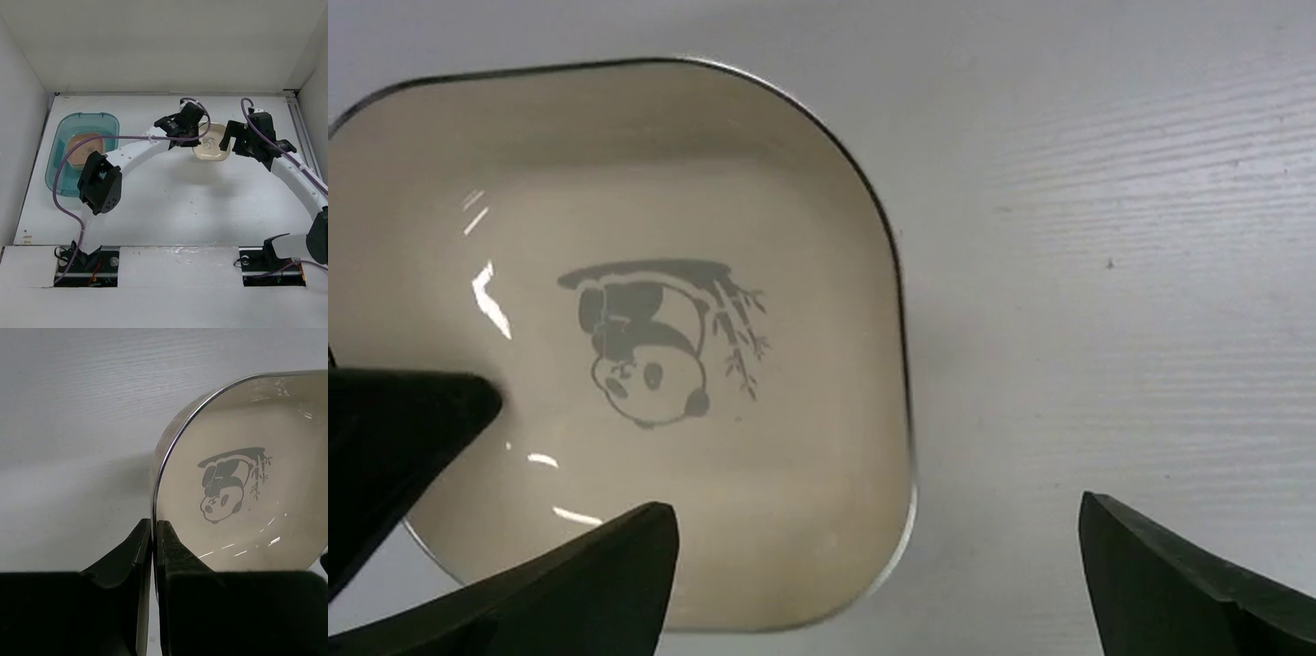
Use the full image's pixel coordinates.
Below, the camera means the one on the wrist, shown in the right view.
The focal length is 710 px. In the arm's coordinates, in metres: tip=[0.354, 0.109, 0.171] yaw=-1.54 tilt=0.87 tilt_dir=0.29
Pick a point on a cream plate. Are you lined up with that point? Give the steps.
Cream plate: pixel (634, 328)
Where the gripper would land, going straight down: (994, 456)
Error right in the picture ≈ -0.080 m
Error up in the picture ≈ 0.045 m
Picture right, in the arm's axes = (cos(yaw), sin(yaw)) = (cos(-1.54), sin(-1.54)) = (0.031, -1.000)
Picture up, in the arm's axes = (-sin(yaw), cos(yaw)) = (1.000, 0.031)
Move = error right × picture right + error up × picture up = -0.080 × (0.031, -1.000) + 0.045 × (1.000, 0.031) = (0.043, 0.081) m
New position = tip + move = (0.354, 0.109) + (0.043, 0.081) = (0.397, 0.190) m
Length of the move = √(0.043² + 0.081²) = 0.092 m
Lined up (within 0.02 m)? 0.092 ≥ 0.02, so no
